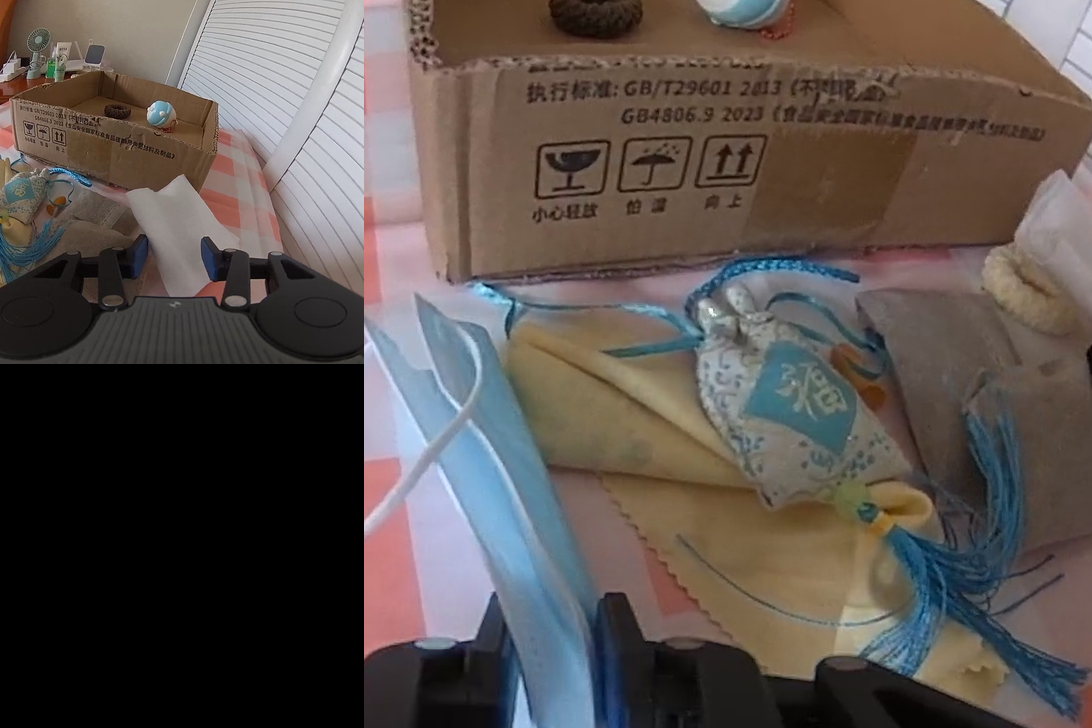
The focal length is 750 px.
| more distant: pixel 447,693 or the grey pouch at 1072,459 | The grey pouch at 1072,459 |
| camera range gap the patterned sachet at 795,413 over the blue face mask at 511,482 | 0.043 m |
| distance camera to the yellow cloth at 636,413 | 0.191 m |
| the cardboard box at 765,164 depth value | 0.225 m |
| pixel 699,544 depth from viewpoint | 0.185 m |
| measured depth of pixel 620,27 | 0.322 m |
